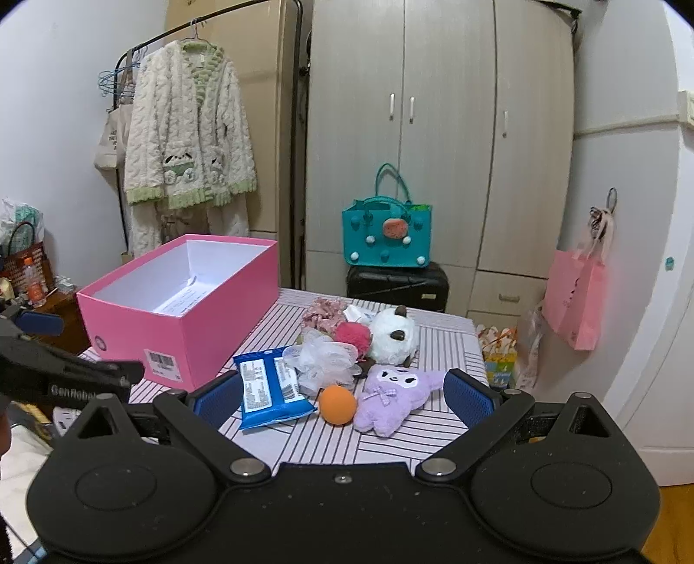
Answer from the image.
What's the camera's distance to pixel (377,82), in cm?
99.0
What's the camera's distance to pixel (162,129), in cm?
83.8
What's the camera's distance to pixel (359,394), in cm?
38.4
What's the camera's distance to pixel (126,314), in cm?
31.7
What's the camera's distance to pixel (181,161), in cm?
94.2
What's the camera's distance to pixel (379,262), in cm?
111.5
Tell me the distance between the camera and pixel (353,365). [cm]
37.7
Between pixel (162,129) and pixel (181,161), what's the distance, in cm?
14.1
